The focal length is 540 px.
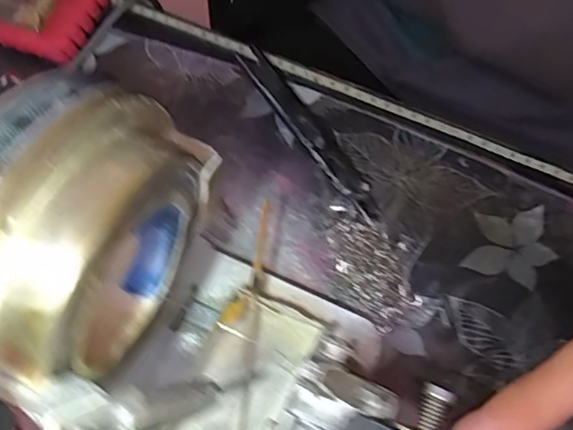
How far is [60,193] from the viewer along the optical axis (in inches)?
5.82

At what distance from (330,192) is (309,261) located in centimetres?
4.7

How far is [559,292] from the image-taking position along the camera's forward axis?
1.092 ft

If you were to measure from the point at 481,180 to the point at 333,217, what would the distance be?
101mm

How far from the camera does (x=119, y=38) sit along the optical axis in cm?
38.1

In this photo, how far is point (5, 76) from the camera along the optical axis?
1.227ft

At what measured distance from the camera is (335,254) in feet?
1.108

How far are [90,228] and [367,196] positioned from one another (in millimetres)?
227

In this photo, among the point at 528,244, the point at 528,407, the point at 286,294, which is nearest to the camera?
the point at 528,407

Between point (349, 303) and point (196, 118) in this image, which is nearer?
point (349, 303)

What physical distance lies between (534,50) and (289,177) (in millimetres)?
185

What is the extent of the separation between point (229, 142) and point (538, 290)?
0.714ft

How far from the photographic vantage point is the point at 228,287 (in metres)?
0.312

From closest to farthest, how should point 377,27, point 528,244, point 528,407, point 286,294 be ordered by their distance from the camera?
point 528,407 < point 286,294 < point 528,244 < point 377,27

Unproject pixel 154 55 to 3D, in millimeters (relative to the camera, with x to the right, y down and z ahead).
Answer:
(-92, -111, 375)

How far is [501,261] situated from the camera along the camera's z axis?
13.31 inches

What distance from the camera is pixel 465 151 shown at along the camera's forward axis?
356 mm

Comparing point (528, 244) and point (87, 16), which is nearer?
point (528, 244)

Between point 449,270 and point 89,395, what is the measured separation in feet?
0.801

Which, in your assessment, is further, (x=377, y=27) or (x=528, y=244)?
(x=377, y=27)

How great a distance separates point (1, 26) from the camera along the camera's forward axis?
351 millimetres

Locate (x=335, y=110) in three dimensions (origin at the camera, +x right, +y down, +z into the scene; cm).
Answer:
(3.4, -7.1, 36.7)

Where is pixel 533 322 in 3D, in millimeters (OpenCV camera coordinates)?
(151, 66, 328)
